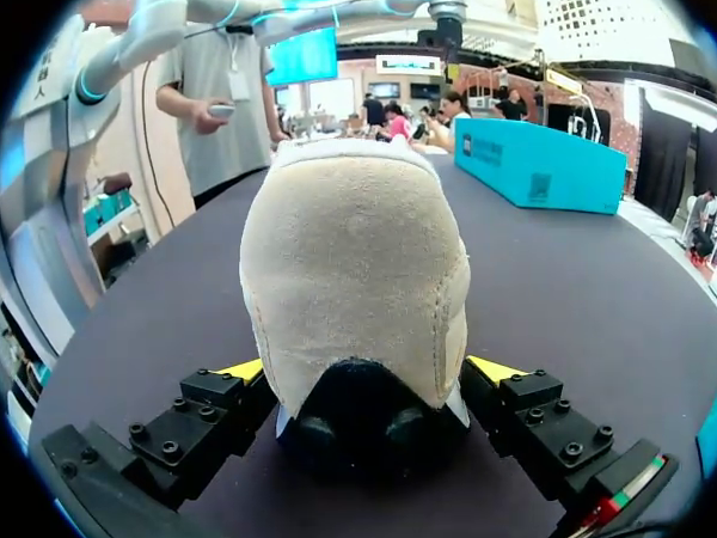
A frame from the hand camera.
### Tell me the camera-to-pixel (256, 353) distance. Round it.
Approximately 6 inches

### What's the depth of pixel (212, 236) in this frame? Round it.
Approximately 14 inches

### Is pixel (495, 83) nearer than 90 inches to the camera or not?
No

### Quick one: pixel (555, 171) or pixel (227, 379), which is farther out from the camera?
Pixel (555, 171)

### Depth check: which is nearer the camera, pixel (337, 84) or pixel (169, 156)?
Pixel (169, 156)

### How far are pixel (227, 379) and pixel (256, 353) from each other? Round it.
Approximately 3 inches

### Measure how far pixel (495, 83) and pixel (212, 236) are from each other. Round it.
Approximately 254 inches

